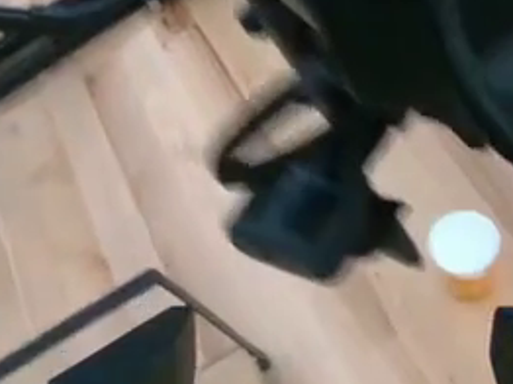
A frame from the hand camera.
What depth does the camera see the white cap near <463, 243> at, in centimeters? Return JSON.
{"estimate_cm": 40.9}
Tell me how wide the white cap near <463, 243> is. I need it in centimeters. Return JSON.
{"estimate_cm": 4.5}
